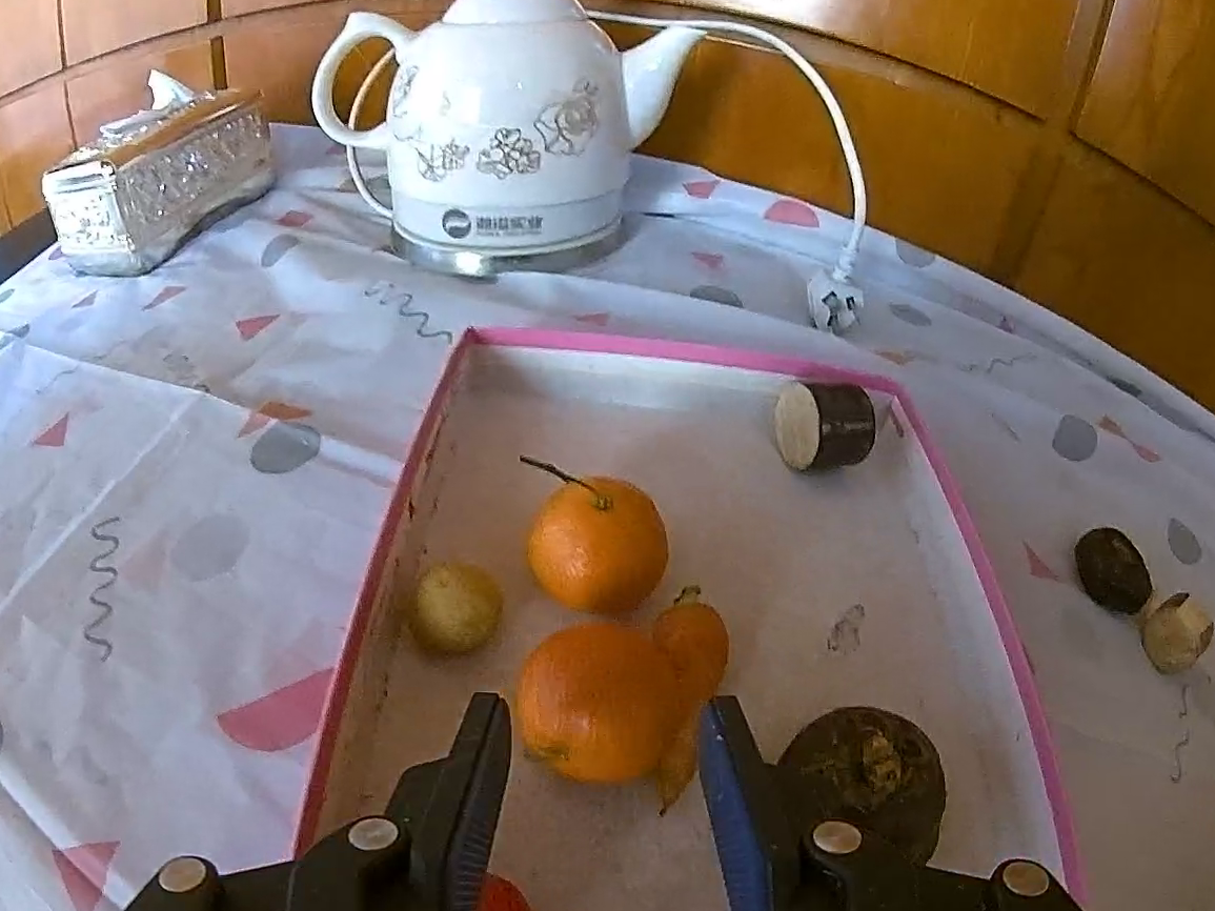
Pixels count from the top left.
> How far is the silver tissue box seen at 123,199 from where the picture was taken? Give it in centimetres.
30.0 cm
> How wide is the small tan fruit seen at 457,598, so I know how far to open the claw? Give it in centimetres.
2.4 cm
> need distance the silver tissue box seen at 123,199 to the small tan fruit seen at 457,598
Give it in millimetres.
396 mm
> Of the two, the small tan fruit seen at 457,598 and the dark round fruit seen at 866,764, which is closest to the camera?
the dark round fruit
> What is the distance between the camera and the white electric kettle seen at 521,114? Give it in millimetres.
274 mm
